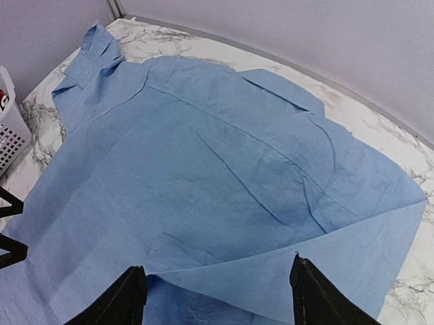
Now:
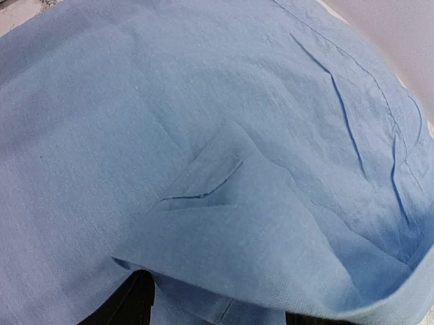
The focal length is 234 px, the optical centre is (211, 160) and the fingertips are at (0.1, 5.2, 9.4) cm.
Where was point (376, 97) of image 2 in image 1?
[272, 160]
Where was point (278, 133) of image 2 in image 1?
[200, 222]
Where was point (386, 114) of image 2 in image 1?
[290, 166]
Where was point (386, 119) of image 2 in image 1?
[291, 170]
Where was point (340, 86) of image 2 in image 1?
[235, 169]
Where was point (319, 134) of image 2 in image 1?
[231, 210]
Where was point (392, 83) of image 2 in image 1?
[287, 136]
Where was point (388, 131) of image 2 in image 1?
[296, 179]
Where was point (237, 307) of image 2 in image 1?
out of view
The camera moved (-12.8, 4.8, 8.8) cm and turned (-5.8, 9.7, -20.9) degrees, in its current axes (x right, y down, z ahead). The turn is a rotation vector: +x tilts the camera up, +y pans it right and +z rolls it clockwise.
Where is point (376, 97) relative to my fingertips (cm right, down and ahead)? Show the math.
In image 1: (272, 160)
Lens distortion: too large to triangulate
Depth by eye ~ 17.8 cm
Right of the camera ~ 15.7 cm
Down from the camera ~ -6.0 cm
Offset = (right, down, depth) - fingertips = (15.7, -6.0, 17.8) - (0.1, 5.2, 9.4) = (15.6, -11.2, 8.4) cm
Between the fingers? no
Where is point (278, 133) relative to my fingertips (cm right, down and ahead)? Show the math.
In image 1: (200, 222)
Lens distortion: small
With the camera's turn undone = (200, 222) rotated by (5.8, -9.7, 20.9) degrees = (143, 184)
Shift in x = 143 - 278 = -135 px
Pixels from centre = 143 - 211 = -68 px
Depth = (focal length * move right - pixels from centre * move ahead) / shift = (234 * (-12.8) - (-68) * 8.8) / (-135) = (-2995.2 - (-598.4)) / (-135) = -2396.8 / (-135) = 17.8 cm
Right of the camera ~ 5.3 cm
Down from the camera ~ -2.1 cm
Offset = (right, down, depth) - fingertips = (5.3, -2.1, 17.8) - (0.1, 5.2, 9.4) = (5.2, -7.3, 8.4) cm
Between the fingers? no
